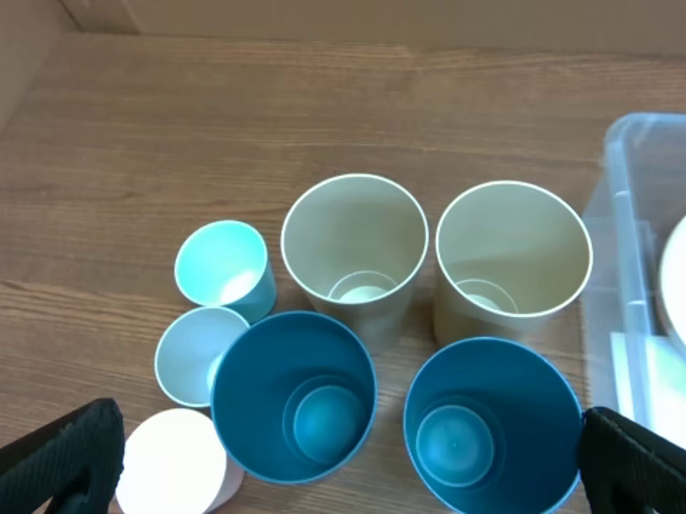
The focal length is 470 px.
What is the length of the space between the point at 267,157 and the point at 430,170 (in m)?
0.183

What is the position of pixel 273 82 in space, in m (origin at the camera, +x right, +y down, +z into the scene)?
(-0.086, -0.218, 0.579)

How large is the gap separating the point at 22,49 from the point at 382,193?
576 mm

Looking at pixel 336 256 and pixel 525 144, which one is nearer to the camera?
pixel 336 256

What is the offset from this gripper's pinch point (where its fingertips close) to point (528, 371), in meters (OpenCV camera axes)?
(0.104, 0.031, 0.165)

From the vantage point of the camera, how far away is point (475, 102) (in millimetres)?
533

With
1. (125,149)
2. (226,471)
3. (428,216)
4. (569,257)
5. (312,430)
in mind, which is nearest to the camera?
(569,257)

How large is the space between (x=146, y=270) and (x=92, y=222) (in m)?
0.097

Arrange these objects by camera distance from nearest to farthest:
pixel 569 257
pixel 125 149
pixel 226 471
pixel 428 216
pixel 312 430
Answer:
pixel 569 257 → pixel 226 471 → pixel 312 430 → pixel 428 216 → pixel 125 149

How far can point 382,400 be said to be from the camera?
402 mm

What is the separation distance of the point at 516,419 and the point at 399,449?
11.3cm

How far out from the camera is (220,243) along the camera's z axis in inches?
15.92

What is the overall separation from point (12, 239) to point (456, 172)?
1.612 feet

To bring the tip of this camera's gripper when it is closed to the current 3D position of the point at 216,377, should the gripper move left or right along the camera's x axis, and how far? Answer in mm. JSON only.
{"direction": "left", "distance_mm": 72}

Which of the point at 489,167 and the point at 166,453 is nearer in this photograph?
the point at 166,453

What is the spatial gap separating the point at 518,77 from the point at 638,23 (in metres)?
0.137

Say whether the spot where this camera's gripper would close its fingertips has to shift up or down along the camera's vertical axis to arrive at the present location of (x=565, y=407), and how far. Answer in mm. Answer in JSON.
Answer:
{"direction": "down", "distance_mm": 45}

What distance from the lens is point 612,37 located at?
0.527 m

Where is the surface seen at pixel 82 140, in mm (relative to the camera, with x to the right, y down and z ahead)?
(-317, -142, 570)

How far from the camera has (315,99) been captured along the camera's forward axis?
0.560 m

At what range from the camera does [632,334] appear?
11.03 inches

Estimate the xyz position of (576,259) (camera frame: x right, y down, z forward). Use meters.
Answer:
(0.143, 0.001, 0.279)

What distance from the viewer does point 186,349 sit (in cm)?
37.9

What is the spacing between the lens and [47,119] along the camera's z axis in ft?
1.945

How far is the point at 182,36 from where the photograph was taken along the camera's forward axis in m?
0.636

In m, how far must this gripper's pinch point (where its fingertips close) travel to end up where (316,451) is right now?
0.300

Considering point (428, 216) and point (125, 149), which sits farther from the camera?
point (125, 149)
